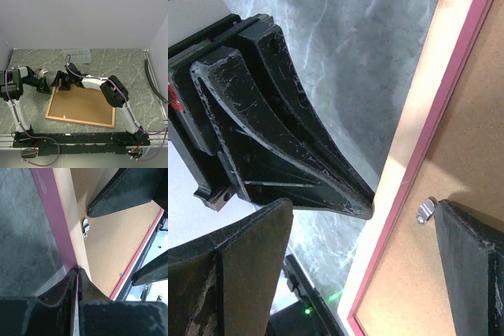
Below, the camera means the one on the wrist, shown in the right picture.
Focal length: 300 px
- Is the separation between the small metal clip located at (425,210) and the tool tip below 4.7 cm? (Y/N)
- Y
